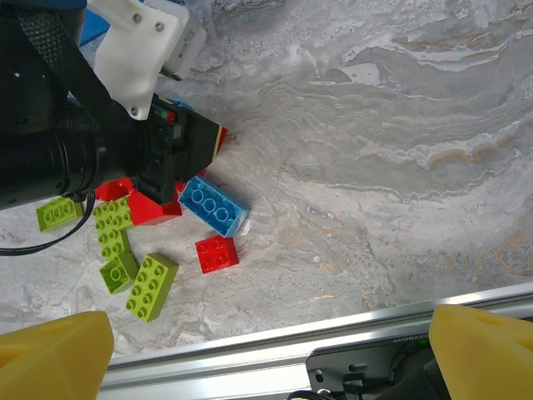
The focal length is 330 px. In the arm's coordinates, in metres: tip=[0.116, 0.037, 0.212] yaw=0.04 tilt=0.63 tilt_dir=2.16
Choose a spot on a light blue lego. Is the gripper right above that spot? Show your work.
Light blue lego: pixel (225, 212)
Spot straight below the gripper: (352, 258)
Offset right in the image ≈ -0.114 m
Offset up in the image ≈ 0.044 m
Image right, in the arm's axes = (cos(yaw), sin(yaw)) = (cos(0.04), sin(0.04)) = (0.999, 0.040)
Image up, in the arm's axes = (-sin(yaw), cos(yaw)) = (-0.040, 0.999)
Move = offset right * image right + offset up * image up = -0.114 * (0.999, 0.040) + 0.044 * (-0.040, 0.999) = (-0.116, 0.039) m
New position = tip + move = (0.116, 0.037) + (-0.116, 0.039) = (0.000, 0.076) m
Distance to move = sqrt((-0.116)^2 + 0.039^2) = 0.122 m
Lined up (within 0.02 m)? 0.122 >= 0.02, so no
